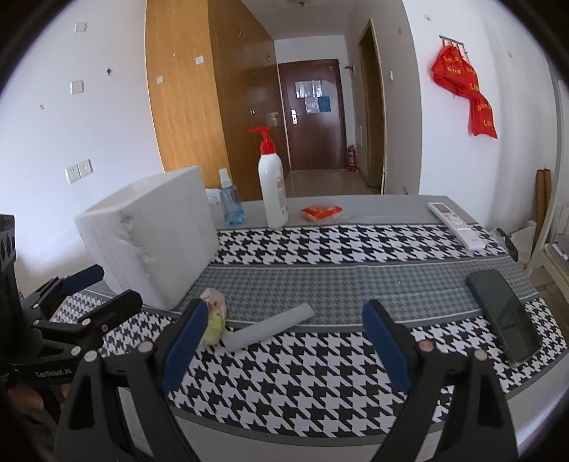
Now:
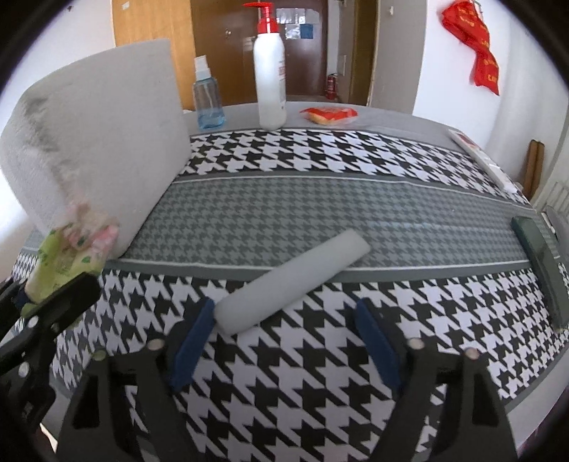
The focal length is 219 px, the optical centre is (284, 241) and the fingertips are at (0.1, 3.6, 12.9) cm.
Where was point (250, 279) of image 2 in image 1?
[243, 327]
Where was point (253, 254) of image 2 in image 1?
[250, 315]
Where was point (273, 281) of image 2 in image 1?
[255, 328]
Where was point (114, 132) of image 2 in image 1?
[172, 237]
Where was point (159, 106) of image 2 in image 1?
[197, 217]
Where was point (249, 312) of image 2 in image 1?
[241, 342]
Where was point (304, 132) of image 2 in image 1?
[298, 230]
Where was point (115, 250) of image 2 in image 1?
[169, 305]
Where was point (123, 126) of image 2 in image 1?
[177, 233]
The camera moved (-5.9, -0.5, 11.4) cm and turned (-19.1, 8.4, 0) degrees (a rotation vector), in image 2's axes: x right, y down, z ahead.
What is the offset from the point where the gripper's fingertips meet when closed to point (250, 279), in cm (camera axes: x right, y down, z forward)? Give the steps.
Same point in image 1: (243, 327)
Lens distortion: small
With the camera's turn undone = (243, 327) rotated by (19.1, -8.4, 0) degrees = (213, 251)
Parallax in x = 213 − 250 = -37 px
Pixels from centre = 213 − 284 = -71 px
Depth = (focal length × move right − pixels from centre × move ahead) ÷ parallax = (219 × (-5.9) − (-71) × 11.4) ÷ (-37) = (-1292.1 − (-809.4)) ÷ (-37) = -482.7 ÷ (-37) = 13.0 cm
Right of the camera = (x − centre x) × depth ÷ focal length = (250 − 284) × 13.0 ÷ 219 = -2.0 cm
Down from the camera = (y − centre y) × depth ÷ focal length = (279 − 241) × 13.0 ÷ 219 = 2.3 cm
Offset = (right, down, depth) − fingertips = (-2.0, 2.3, 13.0) − (0.1, 3.6, 12.9) = (-2.1, -1.3, 0.1) cm
Between the fingers? maybe
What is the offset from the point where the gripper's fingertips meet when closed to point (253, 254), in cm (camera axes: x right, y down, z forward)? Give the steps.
Same point in image 1: (250, 315)
Lens distortion: too large to triangulate
Estimated depth ≈ 14.9 cm
Right of the camera = (x − centre x) × depth ÷ focal length = (253 − 284) × 14.9 ÷ 219 = -2.1 cm
Down from the camera = (y − centre y) × depth ÷ focal length = (254 − 241) × 14.9 ÷ 219 = 0.9 cm
Offset = (right, down, depth) − fingertips = (-2.1, 0.9, 14.9) − (0.1, 3.6, 12.9) = (-2.2, -2.7, 2.0) cm
Between the fingers? no
